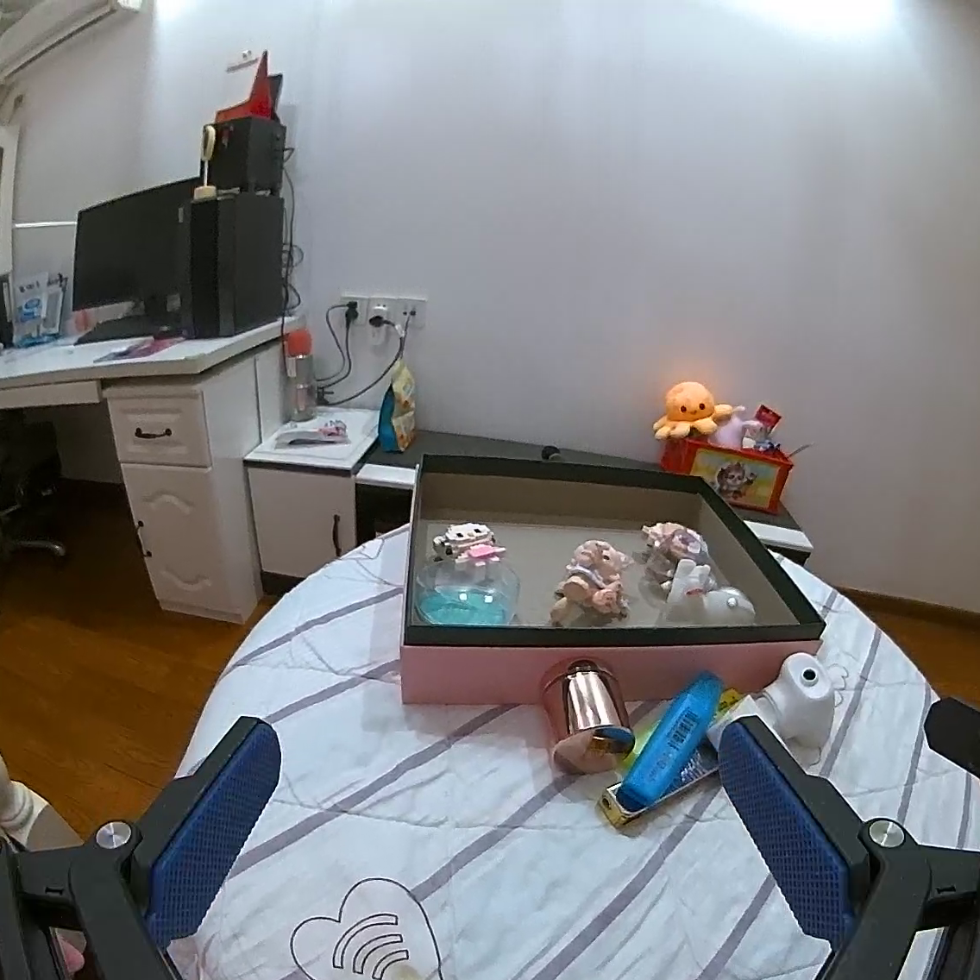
Operator: If the rose-gold cylinder at (591, 730) were perfectly sharp in this shot, would any blur on the orange plush come from it being behind the focus or in front of the focus?
Robot: Behind the focus
Operator: Where should a robot be, left or right of the orange plush, to pull it away from the side edge of the picture it's nearest?
Robot: Left
Operator: Reading the photo row by row from the top, which of the rose-gold cylinder at (591, 730) or the orange plush would you reach first?
Robot: The orange plush
Operator: Suppose you stand behind the camera facing the same way. Which shoulder, left or right, is the orange plush farther from?
Robot: Left
